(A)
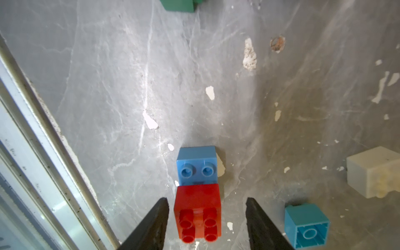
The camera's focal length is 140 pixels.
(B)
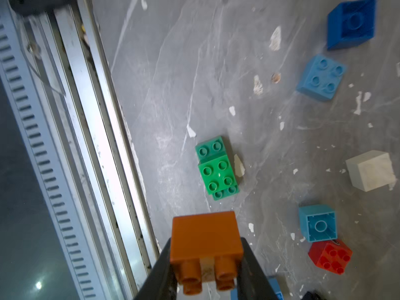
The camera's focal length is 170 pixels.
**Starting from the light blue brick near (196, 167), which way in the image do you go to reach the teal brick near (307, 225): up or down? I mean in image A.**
down

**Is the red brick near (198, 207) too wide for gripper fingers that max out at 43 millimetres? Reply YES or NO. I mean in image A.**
NO

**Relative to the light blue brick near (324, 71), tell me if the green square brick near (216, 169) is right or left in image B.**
left

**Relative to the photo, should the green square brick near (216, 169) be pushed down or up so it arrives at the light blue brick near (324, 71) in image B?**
up

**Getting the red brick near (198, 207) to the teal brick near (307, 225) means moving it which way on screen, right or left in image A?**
right

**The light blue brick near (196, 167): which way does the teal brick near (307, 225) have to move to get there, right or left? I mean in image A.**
left

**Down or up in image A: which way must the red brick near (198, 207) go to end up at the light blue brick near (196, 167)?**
up

